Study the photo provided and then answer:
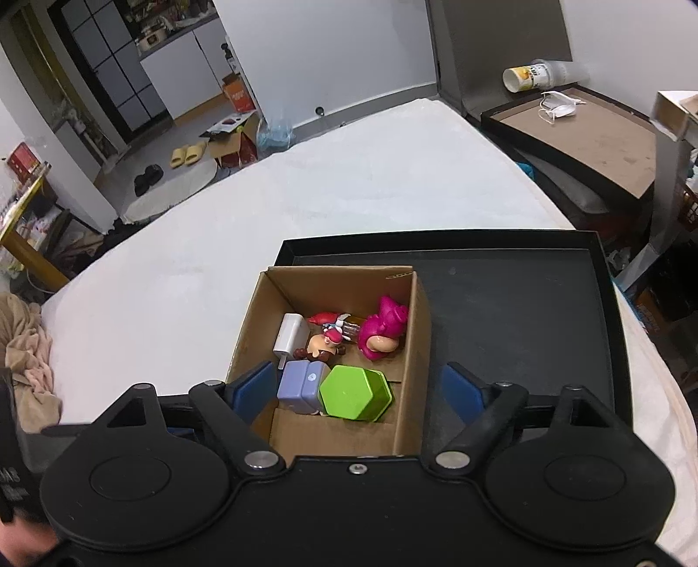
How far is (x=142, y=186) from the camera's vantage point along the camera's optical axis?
1.670m

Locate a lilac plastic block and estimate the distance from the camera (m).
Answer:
[301,386], 0.296 m

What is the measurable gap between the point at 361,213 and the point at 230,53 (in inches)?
61.10

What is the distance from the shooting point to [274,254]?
1.552 feet

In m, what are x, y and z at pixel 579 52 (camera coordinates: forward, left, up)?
(0.561, -0.617, 0.658)

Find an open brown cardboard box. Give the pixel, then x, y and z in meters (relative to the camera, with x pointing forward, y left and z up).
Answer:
(421, 332), at (0.274, -0.055, -0.036)

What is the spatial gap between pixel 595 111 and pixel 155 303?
1055 millimetres

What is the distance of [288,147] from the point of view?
53.43 inches

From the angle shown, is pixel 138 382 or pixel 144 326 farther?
pixel 144 326

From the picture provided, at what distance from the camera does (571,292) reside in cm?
32.6

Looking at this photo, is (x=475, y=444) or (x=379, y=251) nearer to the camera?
(x=475, y=444)

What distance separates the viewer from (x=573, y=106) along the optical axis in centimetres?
52.1

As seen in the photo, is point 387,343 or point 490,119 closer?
point 387,343

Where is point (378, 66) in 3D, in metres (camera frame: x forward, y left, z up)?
(1.325, -0.103, 1.095)

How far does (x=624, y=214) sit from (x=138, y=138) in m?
3.601

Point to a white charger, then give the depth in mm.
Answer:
[290,336], 333 mm

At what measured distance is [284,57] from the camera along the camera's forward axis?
1170 mm

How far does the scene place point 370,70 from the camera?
133.6cm

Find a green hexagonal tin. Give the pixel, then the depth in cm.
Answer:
[354, 393], 27.4 cm

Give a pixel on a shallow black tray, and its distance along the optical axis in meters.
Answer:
[515,305], 0.339 meters

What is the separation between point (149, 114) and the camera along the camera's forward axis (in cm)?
238.0

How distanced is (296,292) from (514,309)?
0.241 m
